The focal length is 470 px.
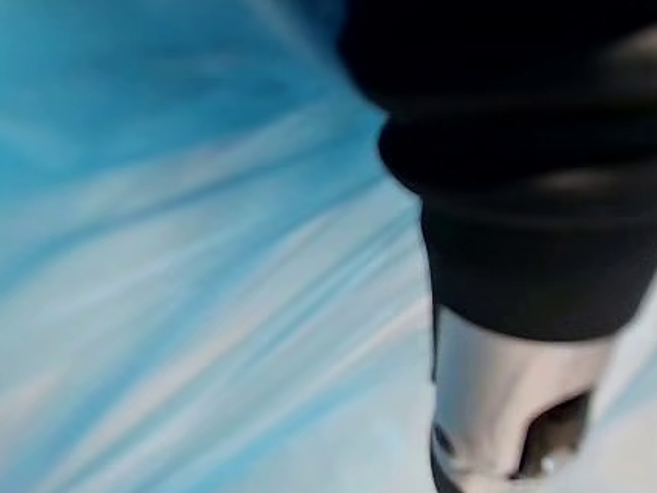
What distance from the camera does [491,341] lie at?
108 mm

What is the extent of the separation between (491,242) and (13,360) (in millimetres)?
134

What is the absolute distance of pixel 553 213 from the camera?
79 mm

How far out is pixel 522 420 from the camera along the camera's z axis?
0.12m

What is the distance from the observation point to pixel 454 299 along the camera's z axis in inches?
4.16

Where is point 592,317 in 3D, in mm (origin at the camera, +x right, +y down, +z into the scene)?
(54, 14, 102)

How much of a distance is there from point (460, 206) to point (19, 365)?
132 mm

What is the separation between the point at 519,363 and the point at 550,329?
0.01 metres

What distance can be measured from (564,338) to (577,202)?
0.04 metres

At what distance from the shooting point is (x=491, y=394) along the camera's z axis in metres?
0.12

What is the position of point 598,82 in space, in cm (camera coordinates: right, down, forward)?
(3.8, -2.3, 7.1)

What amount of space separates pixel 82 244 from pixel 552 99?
12.1 centimetres

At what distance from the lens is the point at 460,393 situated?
126 millimetres

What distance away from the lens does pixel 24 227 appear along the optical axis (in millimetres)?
112

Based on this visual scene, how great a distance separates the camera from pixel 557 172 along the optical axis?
76mm

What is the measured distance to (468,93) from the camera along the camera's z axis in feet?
0.25

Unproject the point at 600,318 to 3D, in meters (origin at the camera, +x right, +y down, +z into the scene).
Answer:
(0.056, 0.015, 0.104)
